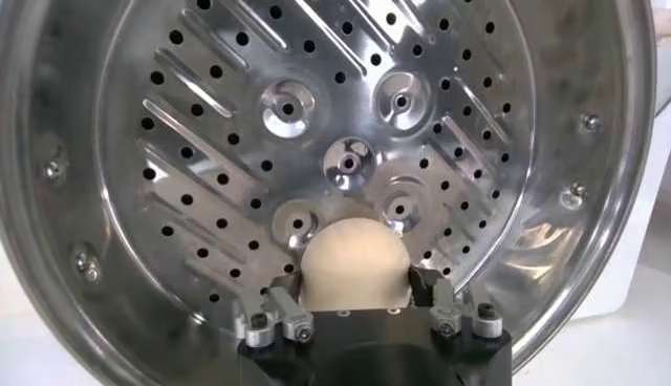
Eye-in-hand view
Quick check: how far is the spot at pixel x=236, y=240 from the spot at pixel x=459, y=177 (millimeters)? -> It's about 159 millimetres.
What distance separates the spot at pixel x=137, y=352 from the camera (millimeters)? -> I'd say 164 millimetres.
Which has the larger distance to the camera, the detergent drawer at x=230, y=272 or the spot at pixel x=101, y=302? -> No detergent drawer in view, so I can't say.
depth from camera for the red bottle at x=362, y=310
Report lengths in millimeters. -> I can't find the red bottle in this picture.
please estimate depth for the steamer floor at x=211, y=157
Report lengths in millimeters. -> The camera is 198 millimetres from the steamer floor at x=211, y=157.
